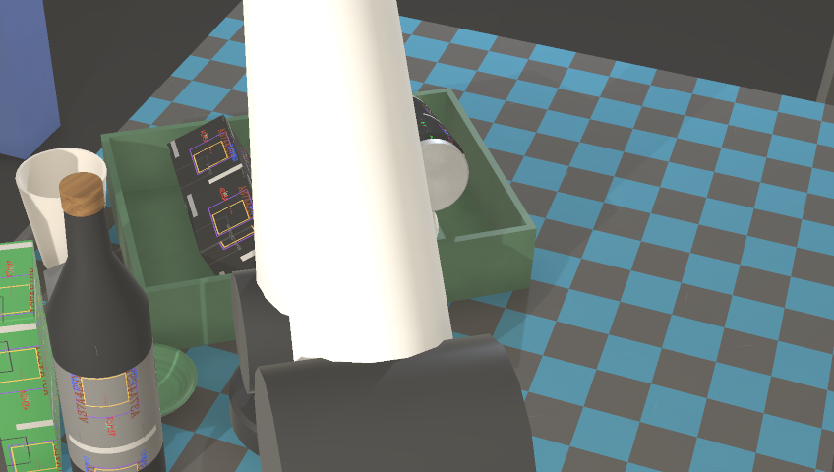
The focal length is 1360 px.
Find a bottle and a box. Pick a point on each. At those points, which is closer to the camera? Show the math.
Bottle: pixel (102, 345), depth ≈ 99.6 cm
Box: pixel (217, 195), depth ≈ 130.7 cm
Compare the depths: 99.6 < 130.7
Answer: bottle
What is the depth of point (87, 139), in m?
2.675
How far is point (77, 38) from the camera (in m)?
2.974
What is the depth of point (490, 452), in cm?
59.1
